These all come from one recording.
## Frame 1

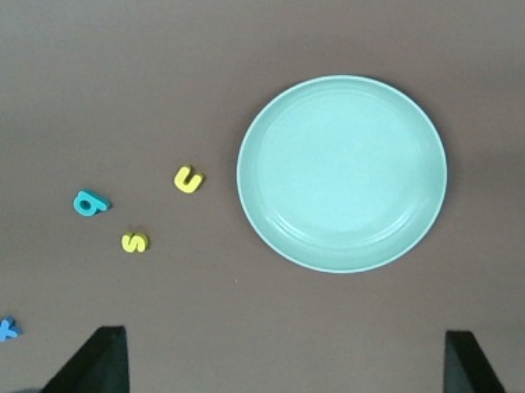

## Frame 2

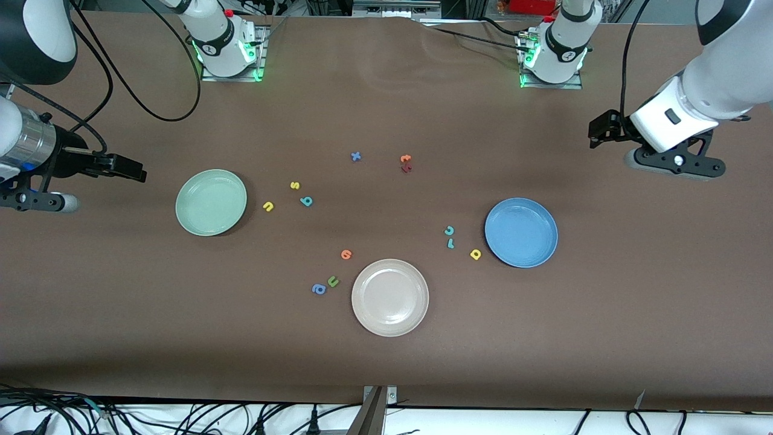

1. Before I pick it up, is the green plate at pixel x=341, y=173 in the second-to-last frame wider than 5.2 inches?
yes
